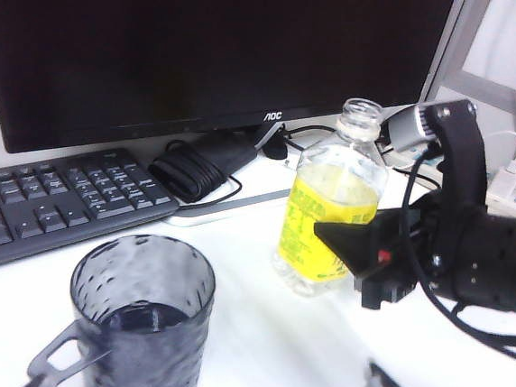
**Scrolling through this picture from its upper end, which of the cup or the bottle located at (339,185) do you come across first?**
The bottle

**Sideways bump of the cup with the gripper: leading edge is left or right, camera view?**
Left

**Shifting the bottle located at (339,185) which way, right or left in the camera view, would widen the horizontal gap between it and the cup?**
Right

**Scanning the camera image from right to left, does the bottle located at (339,185) show up later than the gripper?**
No

**With the camera turning leftward, would whatever is at the centre of the current view leave the shot earlier or later than the black keyboard located at (14,212)?**
Earlier

**Were the photo printed and hung upside down on a wall, which of the bottle located at (339,185) or the cup would be seen nearer the ceiling?**
The cup

